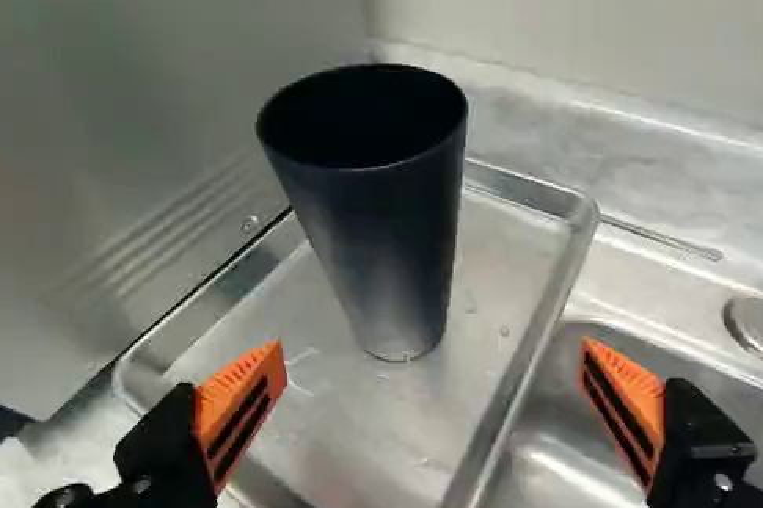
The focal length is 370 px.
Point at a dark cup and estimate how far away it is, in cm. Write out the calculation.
Location: (363, 138)
Opposite edges: (338, 70), (448, 295)
Size in the image = sqrt((448 - 338)^2 + (295 - 70)^2) = 250 px
True size: about 13.7 cm
Depth = focal length * true size / size in the image = 370 * 13.7 / 250 = 20.3 cm
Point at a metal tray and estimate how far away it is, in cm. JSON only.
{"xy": [368, 468], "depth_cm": 22.1}
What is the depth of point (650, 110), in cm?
29.8
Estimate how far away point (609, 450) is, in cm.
37.3
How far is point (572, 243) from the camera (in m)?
0.318
